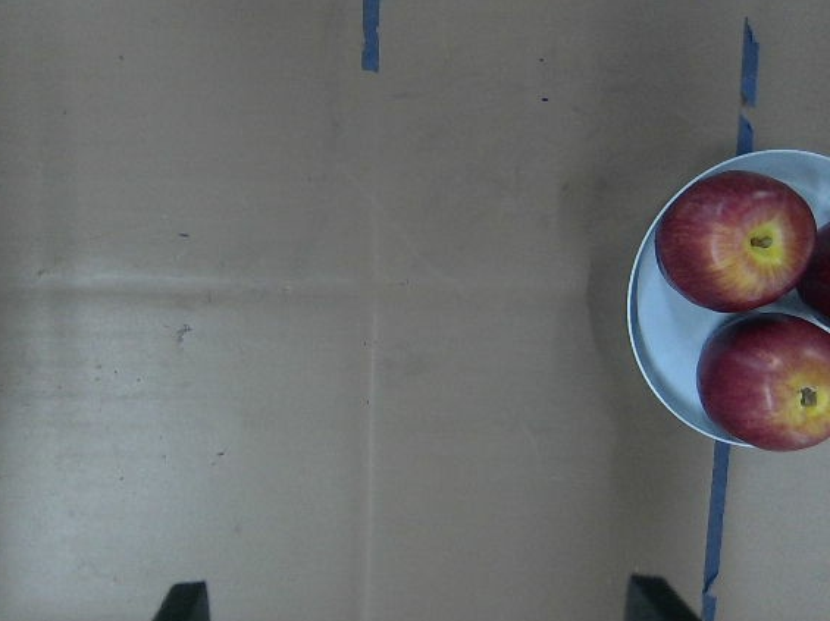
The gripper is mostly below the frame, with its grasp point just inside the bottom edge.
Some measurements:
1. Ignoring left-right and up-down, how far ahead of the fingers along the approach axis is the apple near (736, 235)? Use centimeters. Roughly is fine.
Approximately 21 cm
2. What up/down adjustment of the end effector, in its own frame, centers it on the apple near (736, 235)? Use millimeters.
Up by 95 mm
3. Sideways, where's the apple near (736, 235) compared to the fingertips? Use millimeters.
Right by 184 mm
